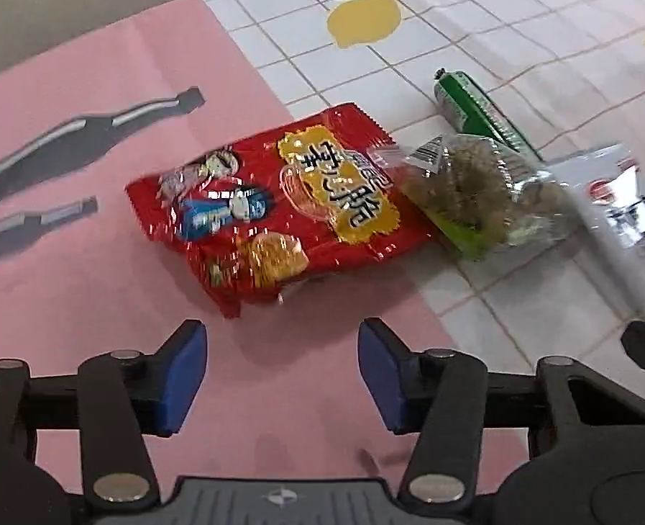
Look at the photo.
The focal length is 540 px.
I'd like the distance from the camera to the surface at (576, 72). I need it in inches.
roughly 11.5 inches
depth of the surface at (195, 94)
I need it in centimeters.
roughly 29.3 centimeters
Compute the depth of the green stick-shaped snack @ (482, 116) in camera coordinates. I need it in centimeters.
roughly 24.7 centimeters
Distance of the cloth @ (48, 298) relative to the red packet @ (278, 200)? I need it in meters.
roughly 0.116 meters
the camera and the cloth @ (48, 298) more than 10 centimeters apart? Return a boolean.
true
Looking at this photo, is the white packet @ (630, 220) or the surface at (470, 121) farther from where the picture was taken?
the surface at (470, 121)
